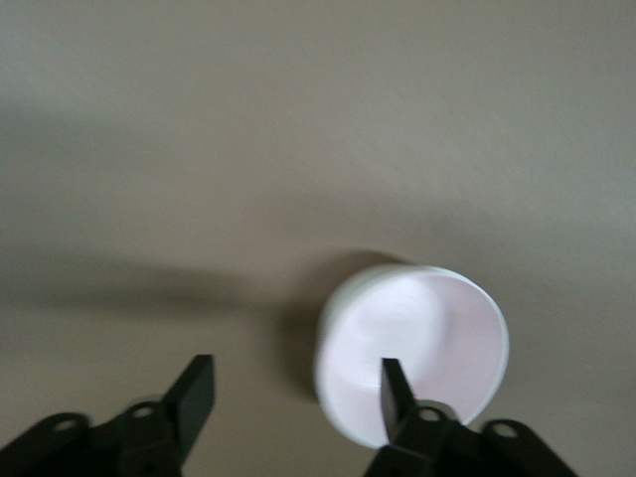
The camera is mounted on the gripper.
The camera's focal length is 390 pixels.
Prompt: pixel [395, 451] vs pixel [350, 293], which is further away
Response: pixel [350, 293]

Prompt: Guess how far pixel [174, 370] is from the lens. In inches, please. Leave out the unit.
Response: 9.8

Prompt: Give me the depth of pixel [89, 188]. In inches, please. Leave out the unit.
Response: 8.5

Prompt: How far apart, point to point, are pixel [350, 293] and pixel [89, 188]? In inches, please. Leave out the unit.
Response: 6.4

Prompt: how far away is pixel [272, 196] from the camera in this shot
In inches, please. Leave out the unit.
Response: 9.3

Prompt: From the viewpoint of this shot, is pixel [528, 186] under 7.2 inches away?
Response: no

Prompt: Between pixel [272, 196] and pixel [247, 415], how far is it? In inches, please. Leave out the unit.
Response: 6.0

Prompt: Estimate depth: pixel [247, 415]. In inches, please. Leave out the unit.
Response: 10.5

